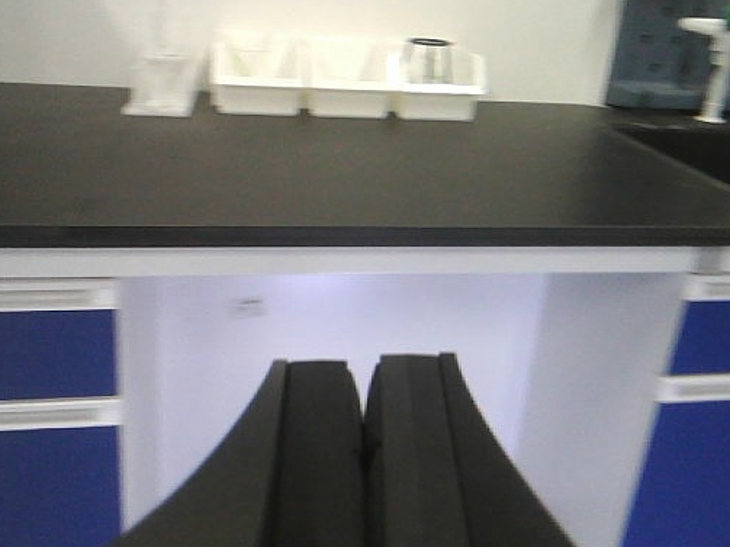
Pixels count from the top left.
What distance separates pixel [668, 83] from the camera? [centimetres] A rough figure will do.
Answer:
149 cm
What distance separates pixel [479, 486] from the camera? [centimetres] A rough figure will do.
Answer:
9 cm
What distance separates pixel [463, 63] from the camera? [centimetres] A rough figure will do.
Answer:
132 cm
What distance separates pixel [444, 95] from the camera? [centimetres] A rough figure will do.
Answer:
124 cm
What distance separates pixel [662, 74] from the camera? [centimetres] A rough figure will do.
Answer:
149 cm
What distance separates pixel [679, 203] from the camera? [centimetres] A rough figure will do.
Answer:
90 cm
